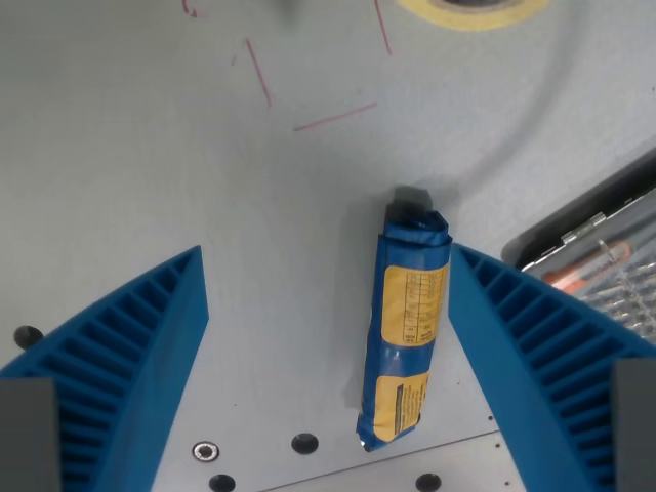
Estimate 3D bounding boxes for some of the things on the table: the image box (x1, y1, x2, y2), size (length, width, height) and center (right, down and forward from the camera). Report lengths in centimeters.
- blue yellow wrapped package: [357, 206, 451, 451]; [14.7, 3.7, 3.0]; [4.1, 5.0, 35.9] cm

